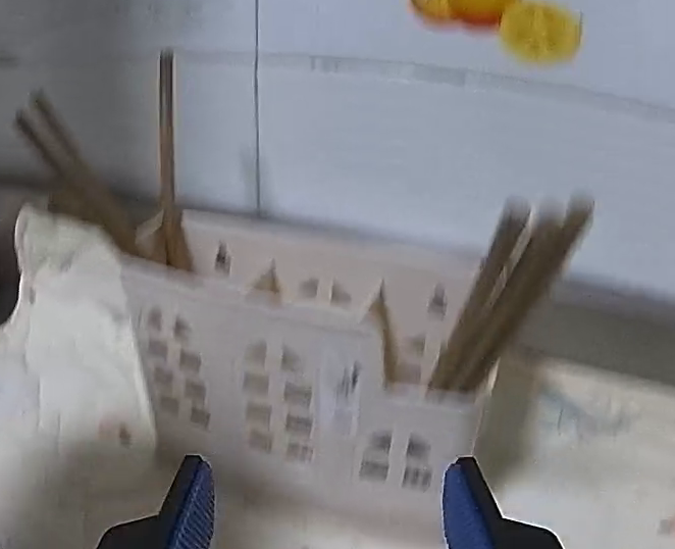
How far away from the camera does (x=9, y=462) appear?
1.160 ft

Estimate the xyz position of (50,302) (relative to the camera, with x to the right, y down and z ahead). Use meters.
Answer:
(-0.236, 0.021, 0.478)

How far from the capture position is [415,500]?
0.304 m

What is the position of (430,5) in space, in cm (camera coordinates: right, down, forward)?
(5.3, -15.4, 33.3)

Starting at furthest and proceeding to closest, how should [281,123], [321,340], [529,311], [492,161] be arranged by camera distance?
[281,123], [492,161], [321,340], [529,311]

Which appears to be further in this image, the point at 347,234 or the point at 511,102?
the point at 347,234

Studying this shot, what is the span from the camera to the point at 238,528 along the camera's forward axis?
1.071ft

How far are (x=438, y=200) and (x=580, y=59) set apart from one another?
124 mm

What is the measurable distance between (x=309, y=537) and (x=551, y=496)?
0.482 ft

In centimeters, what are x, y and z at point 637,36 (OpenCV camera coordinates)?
(16.2, -13.1, 29.5)

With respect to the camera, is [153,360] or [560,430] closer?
[153,360]

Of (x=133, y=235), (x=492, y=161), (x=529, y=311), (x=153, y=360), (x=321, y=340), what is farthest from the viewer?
(x=492, y=161)

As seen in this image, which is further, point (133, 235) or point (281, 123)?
point (281, 123)

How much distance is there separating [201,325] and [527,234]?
17.4 cm

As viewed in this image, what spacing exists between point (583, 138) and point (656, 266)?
0.090m

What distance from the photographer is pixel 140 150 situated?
0.454m

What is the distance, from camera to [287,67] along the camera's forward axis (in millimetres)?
383

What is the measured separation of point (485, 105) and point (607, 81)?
72 millimetres

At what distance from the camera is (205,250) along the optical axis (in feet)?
1.150

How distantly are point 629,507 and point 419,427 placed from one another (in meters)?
0.166

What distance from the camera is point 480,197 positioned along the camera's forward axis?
14.63 inches

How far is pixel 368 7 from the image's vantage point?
1.139 ft

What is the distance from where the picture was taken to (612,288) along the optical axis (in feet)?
1.168
